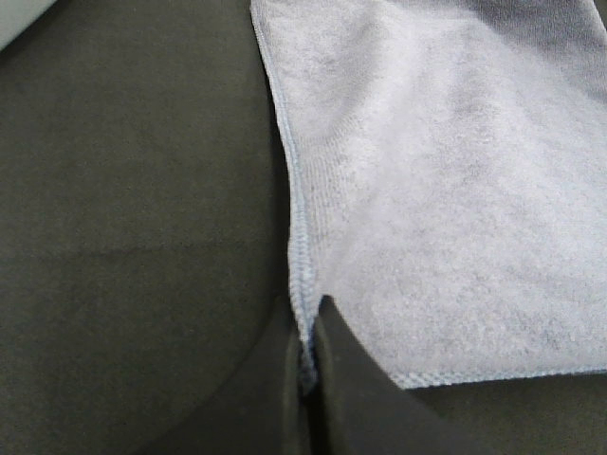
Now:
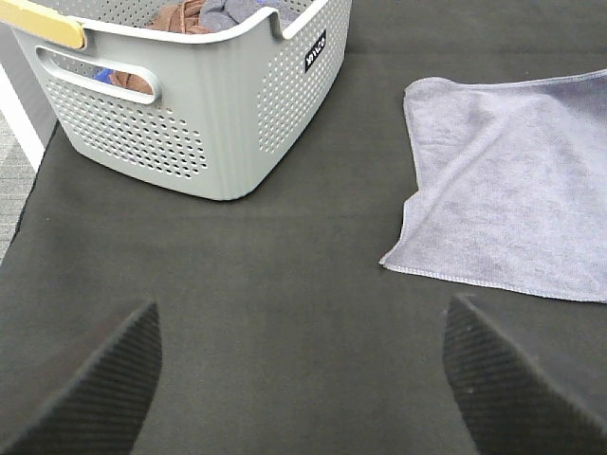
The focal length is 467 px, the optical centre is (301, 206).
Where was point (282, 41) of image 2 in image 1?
out of view
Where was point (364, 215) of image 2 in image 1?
[159, 249]
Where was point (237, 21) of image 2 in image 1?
out of view
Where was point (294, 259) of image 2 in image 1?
out of view
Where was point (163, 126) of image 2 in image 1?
out of view
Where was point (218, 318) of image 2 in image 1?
out of view
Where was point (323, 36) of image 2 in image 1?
out of view
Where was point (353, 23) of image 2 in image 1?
out of view
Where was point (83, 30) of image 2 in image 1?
out of view
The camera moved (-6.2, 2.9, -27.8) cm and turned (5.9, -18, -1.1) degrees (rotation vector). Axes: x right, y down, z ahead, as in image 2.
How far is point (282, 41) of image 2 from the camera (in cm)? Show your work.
Same point in image 1: out of view, so can't triangulate
Estimated depth: about 41.3 cm
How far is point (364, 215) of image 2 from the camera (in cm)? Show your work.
Same point in image 1: (159, 249)
Lens distortion: small
Without the rotation = (159, 249) rotated by (-5.9, 18, 1.1) degrees = (308, 294)
Parallax in y = 294 - 215 = 79 px
Pixels from centre = 294 - 206 = 88 px
Depth = (focal length * move down - pixels from centre * move ahead) / parallax = (467 * 2.9 - 88 * (-27.8)) / 79 = (1354.3 - (-2446.4)) / 79 = 3800.7 / 79 = 48.1 cm
